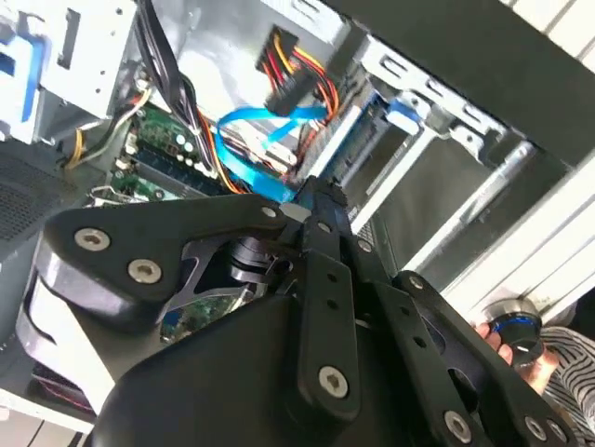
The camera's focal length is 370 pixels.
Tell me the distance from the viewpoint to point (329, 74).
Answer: 17.0 centimeters.
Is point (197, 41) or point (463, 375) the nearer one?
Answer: Point (463, 375).
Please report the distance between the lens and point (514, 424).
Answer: 7.9 centimeters.
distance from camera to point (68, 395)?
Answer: 32.6 centimeters.
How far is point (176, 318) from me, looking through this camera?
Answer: 46.1 centimeters.
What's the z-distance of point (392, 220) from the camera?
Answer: 33.1 centimeters.
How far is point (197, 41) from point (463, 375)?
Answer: 32.7 centimeters.
